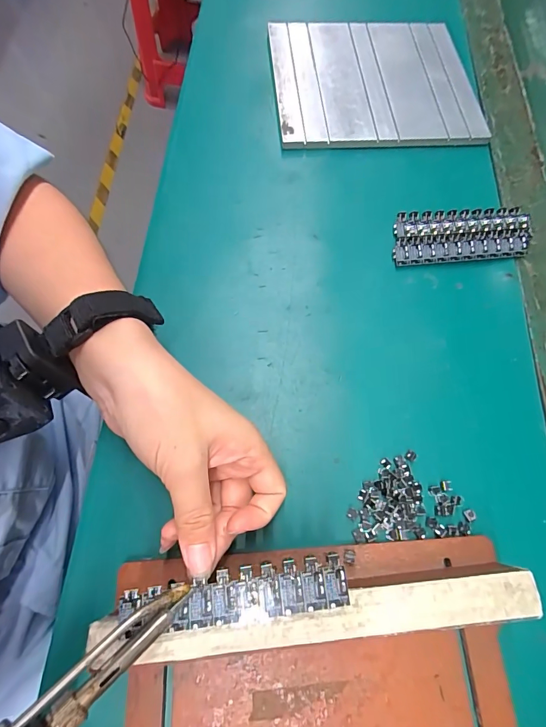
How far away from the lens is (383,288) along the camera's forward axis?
297 mm

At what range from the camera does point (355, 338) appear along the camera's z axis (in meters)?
0.279

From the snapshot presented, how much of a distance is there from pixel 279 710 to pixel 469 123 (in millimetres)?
477

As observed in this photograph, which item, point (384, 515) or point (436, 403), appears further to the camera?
point (436, 403)

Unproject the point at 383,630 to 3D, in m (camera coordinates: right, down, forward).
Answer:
(0.054, 0.129, 0.181)

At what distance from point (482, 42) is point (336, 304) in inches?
15.25

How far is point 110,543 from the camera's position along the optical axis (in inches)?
9.23

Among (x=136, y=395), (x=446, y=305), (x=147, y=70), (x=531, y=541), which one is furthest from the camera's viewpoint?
(x=147, y=70)

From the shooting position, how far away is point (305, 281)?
0.294 metres

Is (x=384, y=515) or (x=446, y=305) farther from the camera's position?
(x=446, y=305)

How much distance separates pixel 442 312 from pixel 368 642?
22.6 centimetres

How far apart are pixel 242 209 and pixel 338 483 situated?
23.1 centimetres

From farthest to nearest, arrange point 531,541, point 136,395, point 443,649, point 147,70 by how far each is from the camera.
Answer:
point 147,70 → point 531,541 → point 443,649 → point 136,395

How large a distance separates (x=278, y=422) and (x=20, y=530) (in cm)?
18.7

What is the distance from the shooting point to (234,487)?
0.219m

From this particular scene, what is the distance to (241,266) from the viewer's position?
0.975ft

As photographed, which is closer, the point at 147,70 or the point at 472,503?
the point at 472,503

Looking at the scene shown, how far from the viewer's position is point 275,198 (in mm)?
320

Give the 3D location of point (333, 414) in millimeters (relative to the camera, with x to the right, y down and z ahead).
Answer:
(42, 35, 256)

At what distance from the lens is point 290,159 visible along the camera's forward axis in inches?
13.39

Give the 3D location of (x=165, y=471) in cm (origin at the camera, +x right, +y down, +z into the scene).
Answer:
(-5.0, 5.1, 17.7)

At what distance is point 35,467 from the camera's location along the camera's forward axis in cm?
26.7

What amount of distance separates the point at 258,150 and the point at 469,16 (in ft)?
1.114
